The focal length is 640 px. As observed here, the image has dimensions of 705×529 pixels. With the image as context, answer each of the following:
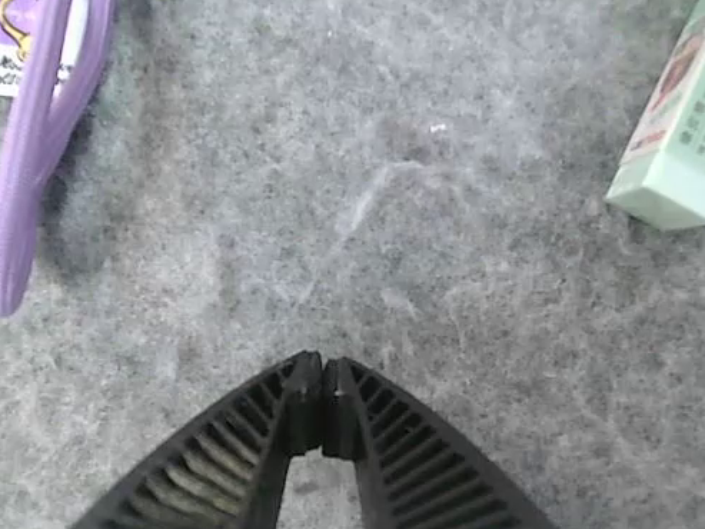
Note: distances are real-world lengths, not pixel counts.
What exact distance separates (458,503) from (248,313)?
69 mm

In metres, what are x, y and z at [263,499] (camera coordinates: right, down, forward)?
(-0.013, 0.034, 0.095)

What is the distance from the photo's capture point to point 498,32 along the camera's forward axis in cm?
14.6

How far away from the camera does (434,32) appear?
0.147 m

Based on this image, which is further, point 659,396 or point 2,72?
point 2,72

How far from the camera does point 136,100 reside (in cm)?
15.2

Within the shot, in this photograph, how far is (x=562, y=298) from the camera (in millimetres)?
137

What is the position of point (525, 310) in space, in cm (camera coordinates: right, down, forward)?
(3.7, 1.0, 13.7)

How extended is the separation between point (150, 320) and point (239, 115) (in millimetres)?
51

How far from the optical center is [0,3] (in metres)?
0.158

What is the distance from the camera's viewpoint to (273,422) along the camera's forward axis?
0.106 meters

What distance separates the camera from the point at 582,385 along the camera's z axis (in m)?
0.134

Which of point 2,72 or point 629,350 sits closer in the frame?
point 629,350

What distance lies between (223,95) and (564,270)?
0.283 feet

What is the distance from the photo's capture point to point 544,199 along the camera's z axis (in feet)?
0.459

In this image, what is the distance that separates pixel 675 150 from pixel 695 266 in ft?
0.093

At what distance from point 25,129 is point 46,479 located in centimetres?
7.5

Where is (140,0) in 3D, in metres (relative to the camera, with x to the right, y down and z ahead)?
(-0.050, -0.062, 0.155)

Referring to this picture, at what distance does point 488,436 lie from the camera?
0.134 m

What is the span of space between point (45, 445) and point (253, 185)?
0.238 ft
